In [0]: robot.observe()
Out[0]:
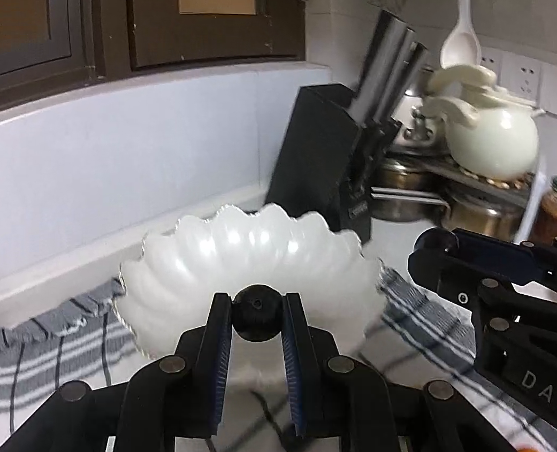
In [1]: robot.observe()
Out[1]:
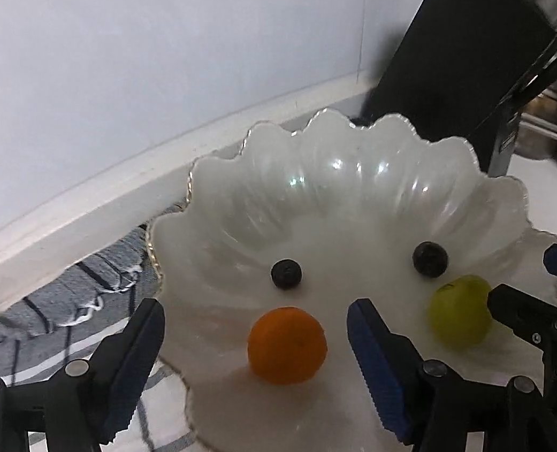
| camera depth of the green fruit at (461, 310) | 179 mm |
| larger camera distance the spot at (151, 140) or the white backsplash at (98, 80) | The spot at (151, 140) |
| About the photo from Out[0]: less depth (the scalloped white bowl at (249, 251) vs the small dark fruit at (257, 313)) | The small dark fruit |
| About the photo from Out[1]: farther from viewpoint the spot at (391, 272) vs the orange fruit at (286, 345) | The spot at (391, 272) |
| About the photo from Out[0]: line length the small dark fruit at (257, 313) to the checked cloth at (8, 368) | 354 mm |
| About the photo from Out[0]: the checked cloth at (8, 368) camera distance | 254 mm |
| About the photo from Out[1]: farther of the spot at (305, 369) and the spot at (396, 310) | The spot at (396, 310) |
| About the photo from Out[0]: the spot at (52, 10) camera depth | 320 mm |
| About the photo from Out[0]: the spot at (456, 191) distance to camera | 469 mm |
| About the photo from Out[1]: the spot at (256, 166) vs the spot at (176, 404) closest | The spot at (176, 404) |
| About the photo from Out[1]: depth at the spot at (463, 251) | 236 mm |
